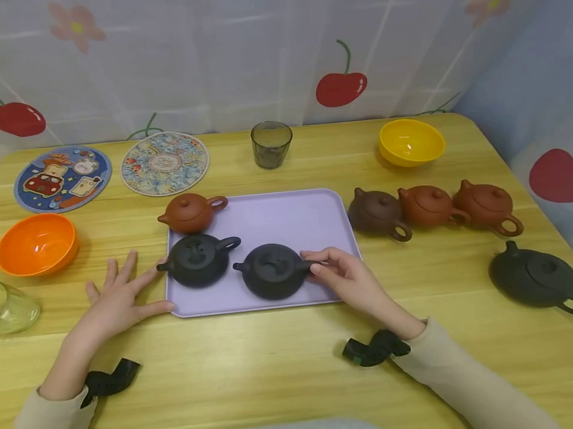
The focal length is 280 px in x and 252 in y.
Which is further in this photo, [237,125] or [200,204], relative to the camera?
[237,125]

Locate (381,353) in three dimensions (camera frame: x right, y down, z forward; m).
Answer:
(0.113, 0.188, 0.366)

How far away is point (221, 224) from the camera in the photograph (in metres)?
0.483

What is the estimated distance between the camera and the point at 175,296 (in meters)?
0.409

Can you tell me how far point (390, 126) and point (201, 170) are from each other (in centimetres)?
36.0

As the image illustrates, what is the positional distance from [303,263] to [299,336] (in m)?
0.110

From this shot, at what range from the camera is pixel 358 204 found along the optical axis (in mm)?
477

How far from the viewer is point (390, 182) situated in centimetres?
55.7

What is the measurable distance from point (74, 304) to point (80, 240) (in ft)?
0.401

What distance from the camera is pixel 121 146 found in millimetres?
561

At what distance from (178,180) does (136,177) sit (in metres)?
0.084

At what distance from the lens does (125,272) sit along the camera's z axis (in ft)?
1.315

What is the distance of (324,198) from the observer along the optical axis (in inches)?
20.41

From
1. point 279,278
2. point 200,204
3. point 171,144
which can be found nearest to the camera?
point 279,278

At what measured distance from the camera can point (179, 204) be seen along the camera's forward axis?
0.422m

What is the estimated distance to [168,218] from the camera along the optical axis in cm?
42.7

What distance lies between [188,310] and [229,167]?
30.9 cm

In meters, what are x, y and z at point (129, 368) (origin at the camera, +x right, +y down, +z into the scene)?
(-0.200, 0.219, 0.339)

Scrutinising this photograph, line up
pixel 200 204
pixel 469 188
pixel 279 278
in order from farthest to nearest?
pixel 469 188 → pixel 200 204 → pixel 279 278

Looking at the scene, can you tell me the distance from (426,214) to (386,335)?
0.724 feet

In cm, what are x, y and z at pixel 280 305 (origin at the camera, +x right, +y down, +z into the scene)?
(-0.9, 14.7, 41.7)

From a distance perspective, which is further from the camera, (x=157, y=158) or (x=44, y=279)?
(x=157, y=158)

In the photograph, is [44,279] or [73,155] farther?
[73,155]
